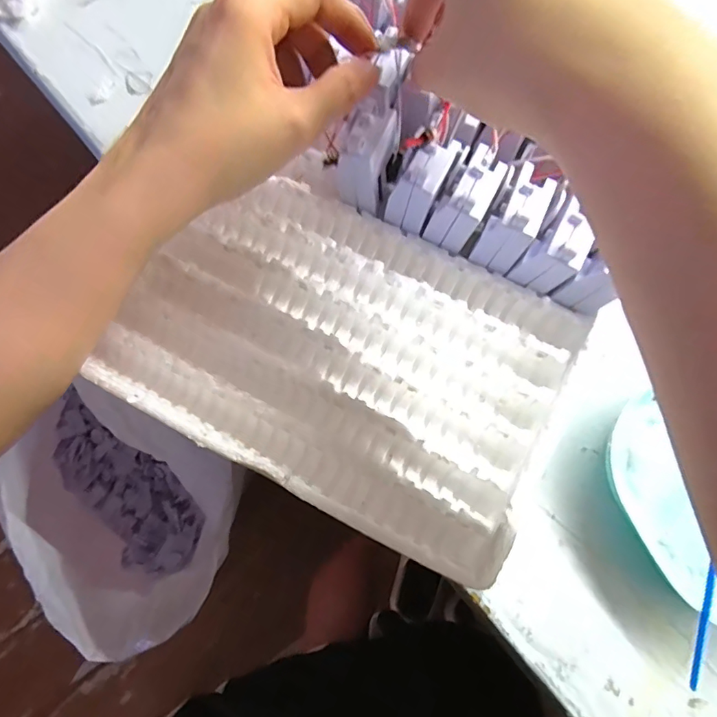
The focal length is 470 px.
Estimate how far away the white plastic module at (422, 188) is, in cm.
26.3
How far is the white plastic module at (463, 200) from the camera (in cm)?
26.1
